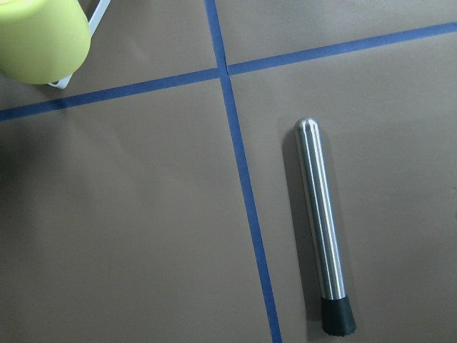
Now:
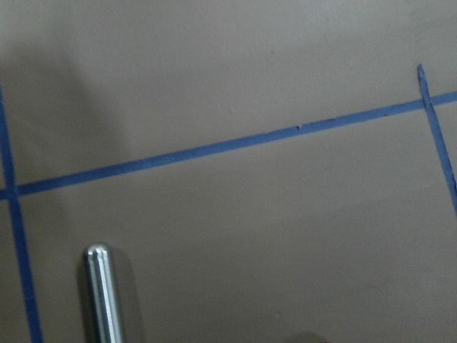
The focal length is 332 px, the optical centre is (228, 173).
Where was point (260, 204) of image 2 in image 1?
[444, 89]
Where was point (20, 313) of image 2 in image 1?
[234, 178]
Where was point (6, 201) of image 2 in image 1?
[218, 79]
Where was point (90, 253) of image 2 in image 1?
[303, 125]
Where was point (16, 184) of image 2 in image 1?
[226, 63]
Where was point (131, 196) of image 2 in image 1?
[329, 78]
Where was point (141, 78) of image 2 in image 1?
out of view
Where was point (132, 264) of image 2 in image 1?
[330, 139]
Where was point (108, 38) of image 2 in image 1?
out of view
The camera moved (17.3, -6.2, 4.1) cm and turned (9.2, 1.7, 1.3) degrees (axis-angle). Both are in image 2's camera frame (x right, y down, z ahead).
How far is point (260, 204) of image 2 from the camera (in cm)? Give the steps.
Match in image 1: (444, 89)
Lens distortion: small
With the camera's turn undone = (444, 89) rotated by (-9.2, -1.7, -1.3) degrees = (423, 140)
Parallax in x = 423 − 260 = 163 px
Pixels from centre = 423 − 228 = 195 px
Depth = (focal length × move right − pixels from centre × move ahead) / parallax = (332 × 17.3 − 195 × 4.1) / 163 = (5743.6 − 799.5) / 163 = 4944.1 / 163 = 30.3 cm
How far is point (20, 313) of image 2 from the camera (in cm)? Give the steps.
Match in image 1: (234, 178)
Lens distortion: small
With the camera's turn undone = (234, 178) rotated by (-9.2, -1.7, -1.3) degrees = (225, 232)
Parallax in x = 225 − 20 = 205 px
Pixels from centre = 225 − 228 = -3 px
Depth = (focal length × move right − pixels from centre × move ahead) / parallax = (332 × 17.3 − (-3) × 4.1) / 205 = (5743.6 − (-12.3)) / 205 = 5755.9 / 205 = 28.1 cm
